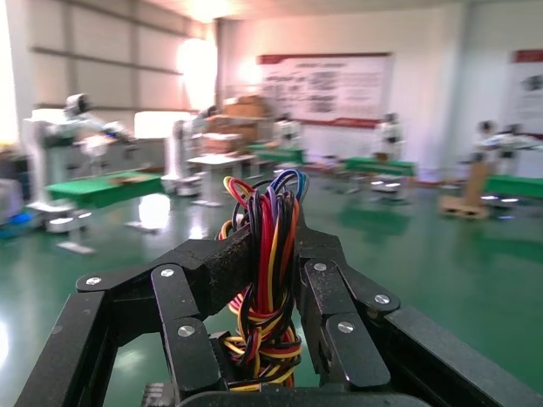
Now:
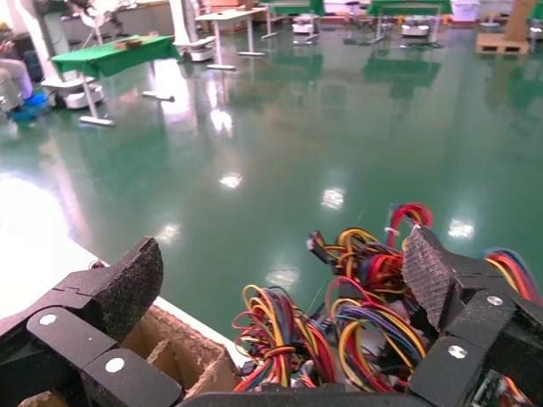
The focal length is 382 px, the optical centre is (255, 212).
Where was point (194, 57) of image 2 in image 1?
[182, 191]
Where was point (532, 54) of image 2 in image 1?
[488, 218]
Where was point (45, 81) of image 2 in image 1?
[34, 203]
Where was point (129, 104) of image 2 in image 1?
[110, 232]
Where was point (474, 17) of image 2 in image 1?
[436, 180]
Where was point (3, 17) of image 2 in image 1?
[9, 139]
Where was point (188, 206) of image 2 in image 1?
[155, 357]
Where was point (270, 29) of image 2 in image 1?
[256, 172]
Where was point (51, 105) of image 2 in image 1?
[33, 226]
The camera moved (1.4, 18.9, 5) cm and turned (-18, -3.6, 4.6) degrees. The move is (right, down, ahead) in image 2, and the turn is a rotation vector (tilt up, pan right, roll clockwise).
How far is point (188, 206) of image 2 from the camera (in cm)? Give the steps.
Same point in image 1: (155, 357)
Lens distortion: small
With the camera's turn undone = (155, 357) rotated by (18, 3.6, -4.6) degrees = (192, 236)
Shift in y = 236 − 206 = 30 px
Pixels from centre = 236 − 212 = 24 px
Depth = (focal length × move down − pixels from centre × move ahead) / shift = (382 × 18.9 − 24 × 5) / 30 = (7219.8 − 120) / 30 = 7099.8 / 30 = 236.7 cm
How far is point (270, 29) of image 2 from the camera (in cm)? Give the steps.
Same point in image 1: (256, 172)
Lens distortion: small
With the camera's turn undone = (256, 172) rotated by (18, 3.6, -4.6) degrees = (273, 41)
Shift in y = 41 − 29 = 12 px
Pixels from centre = 41 − 212 = -171 px
Depth = (focal length × move down − pixels from centre × move ahead) / shift = (382 × 18.9 − (-171) × 5) / 12 = (7219.8 − (-855)) / 12 = 8074.8 / 12 = 672.9 cm
